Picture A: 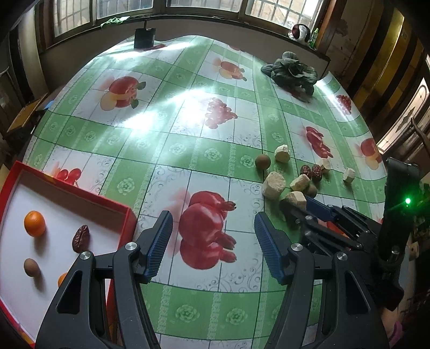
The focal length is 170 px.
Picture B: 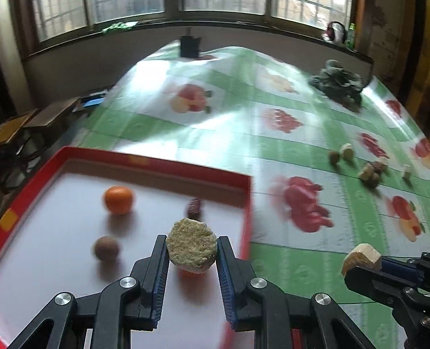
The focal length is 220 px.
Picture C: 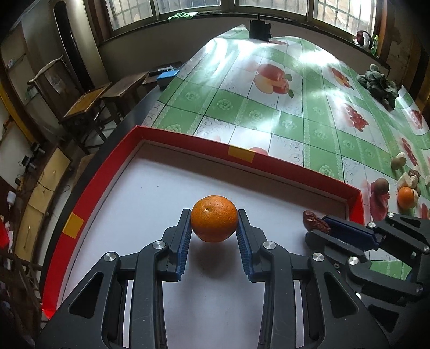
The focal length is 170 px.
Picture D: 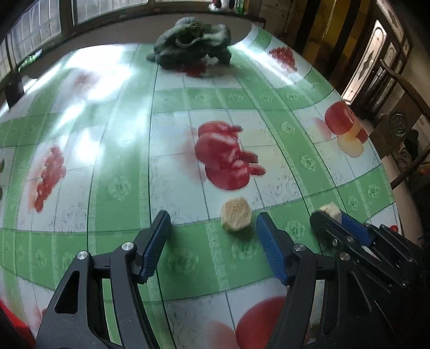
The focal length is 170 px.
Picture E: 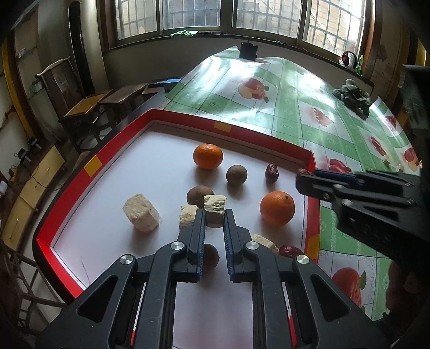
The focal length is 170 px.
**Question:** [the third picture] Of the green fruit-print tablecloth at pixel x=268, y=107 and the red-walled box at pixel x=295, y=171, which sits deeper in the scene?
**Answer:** green fruit-print tablecloth

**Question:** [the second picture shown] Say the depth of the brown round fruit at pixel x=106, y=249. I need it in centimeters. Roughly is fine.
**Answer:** 16

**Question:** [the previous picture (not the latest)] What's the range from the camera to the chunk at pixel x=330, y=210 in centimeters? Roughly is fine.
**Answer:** 12

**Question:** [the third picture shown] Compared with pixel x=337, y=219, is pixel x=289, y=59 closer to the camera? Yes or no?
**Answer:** no

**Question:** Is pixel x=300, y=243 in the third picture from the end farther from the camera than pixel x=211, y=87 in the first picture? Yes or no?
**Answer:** no

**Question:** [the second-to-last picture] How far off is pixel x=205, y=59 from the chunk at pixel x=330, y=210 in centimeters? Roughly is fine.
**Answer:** 36

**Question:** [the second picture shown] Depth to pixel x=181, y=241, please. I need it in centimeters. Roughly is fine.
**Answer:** 10

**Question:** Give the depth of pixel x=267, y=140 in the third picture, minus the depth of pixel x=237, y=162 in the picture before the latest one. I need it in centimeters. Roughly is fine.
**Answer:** 3

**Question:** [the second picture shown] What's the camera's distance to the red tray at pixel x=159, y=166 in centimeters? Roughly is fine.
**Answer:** 25

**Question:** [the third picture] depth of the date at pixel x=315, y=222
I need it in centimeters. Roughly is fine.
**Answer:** 11

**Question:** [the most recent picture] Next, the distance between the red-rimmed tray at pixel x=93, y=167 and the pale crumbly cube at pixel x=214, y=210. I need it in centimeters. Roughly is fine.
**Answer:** 17

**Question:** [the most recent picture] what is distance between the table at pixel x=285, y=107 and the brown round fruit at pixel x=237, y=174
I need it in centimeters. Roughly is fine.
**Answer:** 27

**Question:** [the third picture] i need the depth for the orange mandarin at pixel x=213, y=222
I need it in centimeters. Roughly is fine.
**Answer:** 10

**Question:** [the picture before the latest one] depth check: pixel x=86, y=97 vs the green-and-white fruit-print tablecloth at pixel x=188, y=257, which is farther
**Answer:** pixel x=86, y=97

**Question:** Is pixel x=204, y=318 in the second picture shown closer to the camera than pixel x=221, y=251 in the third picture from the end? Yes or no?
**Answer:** no

